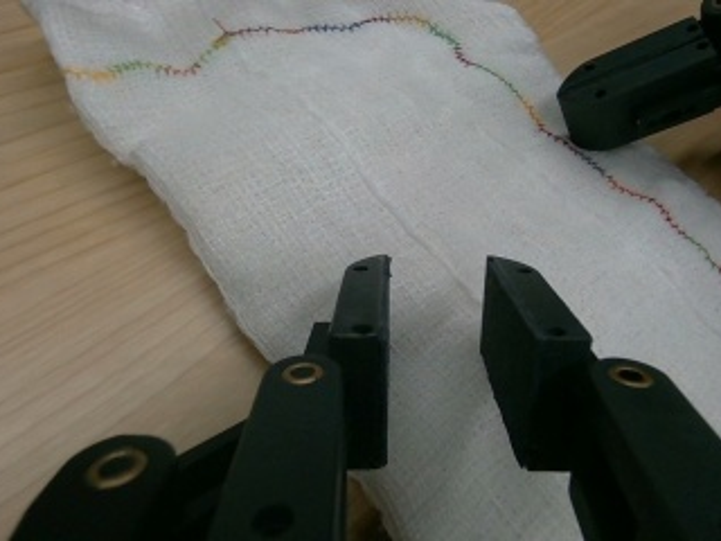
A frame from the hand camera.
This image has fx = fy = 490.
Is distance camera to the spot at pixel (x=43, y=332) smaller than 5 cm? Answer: No.
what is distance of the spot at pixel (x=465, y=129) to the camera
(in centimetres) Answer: Around 14 cm.
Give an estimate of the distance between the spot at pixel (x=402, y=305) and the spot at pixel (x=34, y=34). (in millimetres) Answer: Around 137 mm.
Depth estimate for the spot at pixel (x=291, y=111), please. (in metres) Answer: Around 0.13 m.
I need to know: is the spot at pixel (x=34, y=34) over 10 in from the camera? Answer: No.
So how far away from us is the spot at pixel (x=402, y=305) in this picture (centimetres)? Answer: Around 10 cm.
